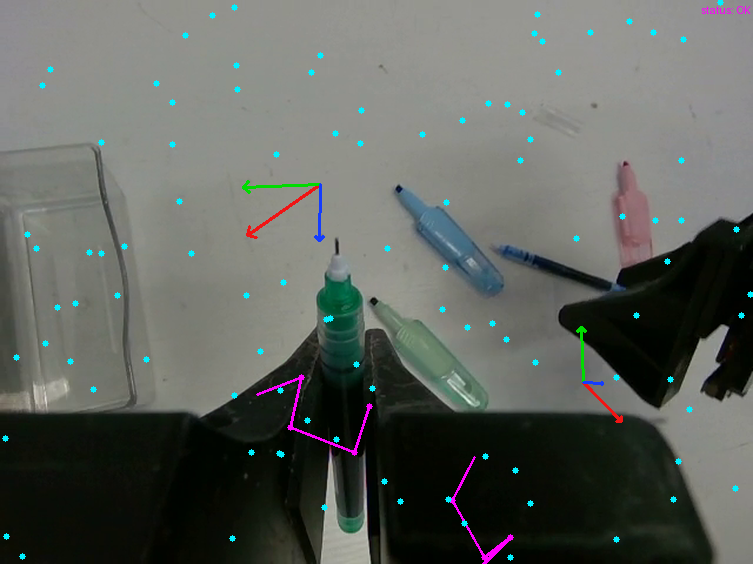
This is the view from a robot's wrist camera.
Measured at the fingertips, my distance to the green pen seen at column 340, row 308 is 0.061m.
